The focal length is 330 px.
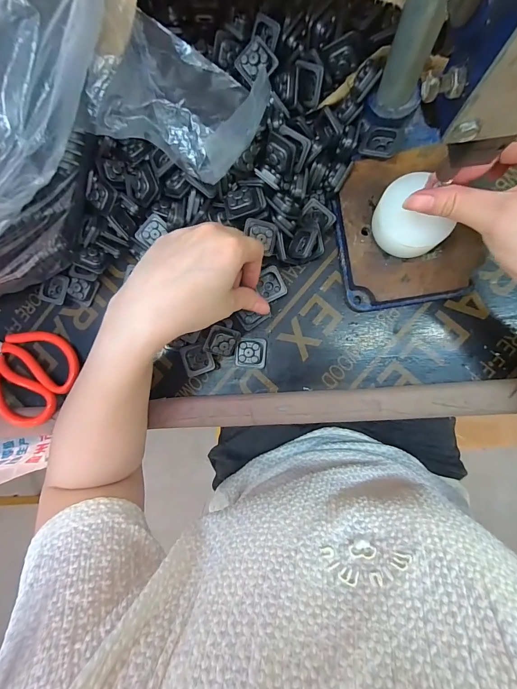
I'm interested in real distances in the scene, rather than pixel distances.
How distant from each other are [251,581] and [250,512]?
59 mm

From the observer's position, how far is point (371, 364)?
1.062 ft

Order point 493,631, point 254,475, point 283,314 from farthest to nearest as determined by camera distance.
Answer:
point 254,475 > point 283,314 > point 493,631

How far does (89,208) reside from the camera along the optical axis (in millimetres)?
343

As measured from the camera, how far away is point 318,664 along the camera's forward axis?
185mm

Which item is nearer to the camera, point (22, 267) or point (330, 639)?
point (330, 639)

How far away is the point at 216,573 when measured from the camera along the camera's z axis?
0.24 m

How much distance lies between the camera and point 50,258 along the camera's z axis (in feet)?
1.06

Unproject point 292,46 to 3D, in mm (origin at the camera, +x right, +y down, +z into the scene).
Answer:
(29, -256, 287)

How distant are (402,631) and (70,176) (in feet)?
1.39

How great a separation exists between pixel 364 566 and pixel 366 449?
19.0cm

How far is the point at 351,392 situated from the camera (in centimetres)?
31.8

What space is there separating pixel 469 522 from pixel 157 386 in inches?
11.77

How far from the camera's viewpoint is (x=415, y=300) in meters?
0.31

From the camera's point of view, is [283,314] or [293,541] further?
[283,314]

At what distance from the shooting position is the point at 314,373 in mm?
331

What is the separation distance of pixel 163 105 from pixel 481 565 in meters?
0.41

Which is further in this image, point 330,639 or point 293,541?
point 293,541

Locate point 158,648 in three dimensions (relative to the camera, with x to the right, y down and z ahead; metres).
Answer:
(-0.059, 0.180, 0.198)

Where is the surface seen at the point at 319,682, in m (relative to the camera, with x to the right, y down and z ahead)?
(0.032, 0.180, 0.178)

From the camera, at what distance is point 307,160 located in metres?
0.30

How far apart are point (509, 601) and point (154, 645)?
214 mm

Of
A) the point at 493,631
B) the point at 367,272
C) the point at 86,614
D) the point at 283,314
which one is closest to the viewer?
the point at 493,631
